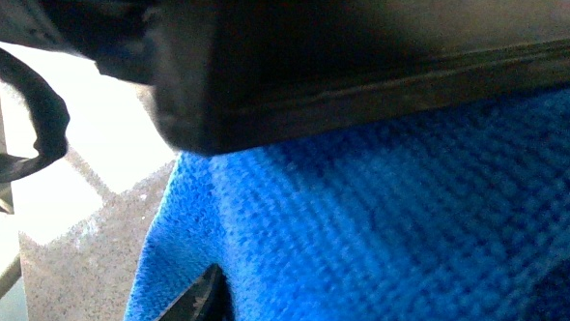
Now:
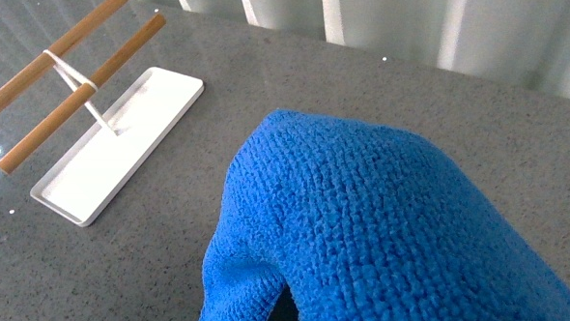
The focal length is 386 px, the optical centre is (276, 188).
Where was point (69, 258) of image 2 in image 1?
hidden
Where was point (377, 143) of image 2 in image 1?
moved
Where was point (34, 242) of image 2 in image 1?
hidden
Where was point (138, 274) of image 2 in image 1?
hidden
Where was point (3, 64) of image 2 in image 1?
hidden
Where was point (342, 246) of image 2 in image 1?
moved
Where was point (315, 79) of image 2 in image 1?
hidden
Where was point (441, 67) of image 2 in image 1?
out of view
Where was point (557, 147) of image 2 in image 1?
out of view
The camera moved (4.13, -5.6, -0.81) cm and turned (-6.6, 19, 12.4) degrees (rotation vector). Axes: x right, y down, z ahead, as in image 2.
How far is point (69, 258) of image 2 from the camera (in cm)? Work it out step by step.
Same point in image 1: hidden, so can't triangulate
Estimated depth ≈ 42.5 cm
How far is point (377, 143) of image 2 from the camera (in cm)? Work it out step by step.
Same point in image 1: it moved, so can't triangulate
Estimated depth ≈ 8.0 cm
